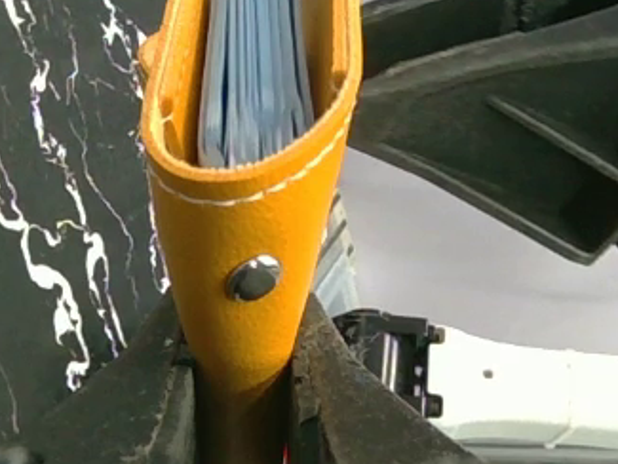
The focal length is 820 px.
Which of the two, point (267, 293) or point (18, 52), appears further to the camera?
point (18, 52)

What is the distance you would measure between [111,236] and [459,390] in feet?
0.752

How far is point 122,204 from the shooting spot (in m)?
0.494

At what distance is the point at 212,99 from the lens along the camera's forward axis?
0.098m

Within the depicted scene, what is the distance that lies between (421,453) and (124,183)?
44.4 cm

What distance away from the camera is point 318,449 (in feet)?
0.251

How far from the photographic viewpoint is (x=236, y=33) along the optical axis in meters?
0.105

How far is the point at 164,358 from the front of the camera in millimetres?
101

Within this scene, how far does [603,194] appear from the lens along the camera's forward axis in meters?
0.208

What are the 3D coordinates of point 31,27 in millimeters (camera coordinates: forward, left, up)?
(428, 150, 110)

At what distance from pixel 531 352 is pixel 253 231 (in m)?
0.465

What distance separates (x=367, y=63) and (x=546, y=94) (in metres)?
0.042

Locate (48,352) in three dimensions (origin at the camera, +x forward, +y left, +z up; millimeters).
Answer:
(421, 135, -62)

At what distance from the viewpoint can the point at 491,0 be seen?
0.199 meters

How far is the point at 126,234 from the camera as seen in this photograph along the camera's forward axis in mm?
497

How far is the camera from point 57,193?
43.8cm

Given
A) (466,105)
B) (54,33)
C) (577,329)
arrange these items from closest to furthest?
(466,105) → (54,33) → (577,329)

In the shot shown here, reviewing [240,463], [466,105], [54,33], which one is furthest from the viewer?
[54,33]

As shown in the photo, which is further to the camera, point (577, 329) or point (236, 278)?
point (577, 329)

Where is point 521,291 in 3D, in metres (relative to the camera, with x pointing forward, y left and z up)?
(0.810, -0.204, -0.057)

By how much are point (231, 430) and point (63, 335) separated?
34.1cm

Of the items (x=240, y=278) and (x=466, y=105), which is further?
(x=466, y=105)

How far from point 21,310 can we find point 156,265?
0.130m
